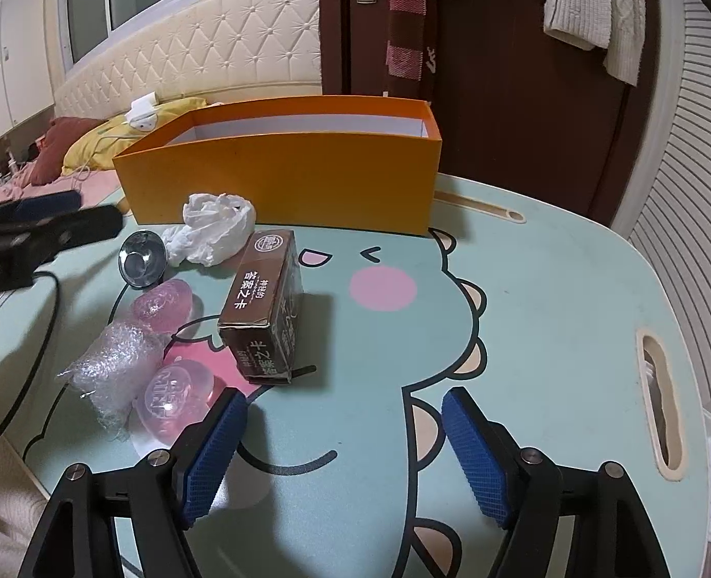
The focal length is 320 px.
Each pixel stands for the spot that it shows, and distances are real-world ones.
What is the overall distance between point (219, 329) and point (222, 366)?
41mm

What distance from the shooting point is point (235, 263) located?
181 millimetres

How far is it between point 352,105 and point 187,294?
213 millimetres

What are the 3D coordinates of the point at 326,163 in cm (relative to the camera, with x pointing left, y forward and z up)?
(1.6, 17.1, 7.2)

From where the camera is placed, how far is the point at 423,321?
0.500 feet

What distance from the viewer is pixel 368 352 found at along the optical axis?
139 mm

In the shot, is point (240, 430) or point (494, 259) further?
point (494, 259)

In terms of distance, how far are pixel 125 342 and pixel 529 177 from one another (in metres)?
0.81

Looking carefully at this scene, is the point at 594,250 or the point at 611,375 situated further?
the point at 594,250

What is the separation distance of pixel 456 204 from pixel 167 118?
0.88 m

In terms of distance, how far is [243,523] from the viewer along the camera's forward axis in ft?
0.27

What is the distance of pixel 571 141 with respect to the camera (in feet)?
1.79

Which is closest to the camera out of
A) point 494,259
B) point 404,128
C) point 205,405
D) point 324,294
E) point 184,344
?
point 205,405

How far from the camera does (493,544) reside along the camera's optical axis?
3.05 inches

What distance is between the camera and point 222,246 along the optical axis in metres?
0.16

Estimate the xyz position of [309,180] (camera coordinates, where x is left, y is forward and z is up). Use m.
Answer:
(0.027, 0.181, 0.065)

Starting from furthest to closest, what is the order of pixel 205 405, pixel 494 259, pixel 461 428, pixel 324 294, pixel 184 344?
pixel 494 259 > pixel 324 294 > pixel 184 344 > pixel 205 405 > pixel 461 428

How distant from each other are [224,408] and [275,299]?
41 millimetres

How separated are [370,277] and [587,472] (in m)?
0.14

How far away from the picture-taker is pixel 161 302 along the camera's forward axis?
0.14m

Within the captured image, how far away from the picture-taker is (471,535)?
8.1cm

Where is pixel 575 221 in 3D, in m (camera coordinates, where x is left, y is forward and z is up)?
(-0.202, 0.236, 0.066)

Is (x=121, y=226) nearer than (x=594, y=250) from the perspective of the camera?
Yes
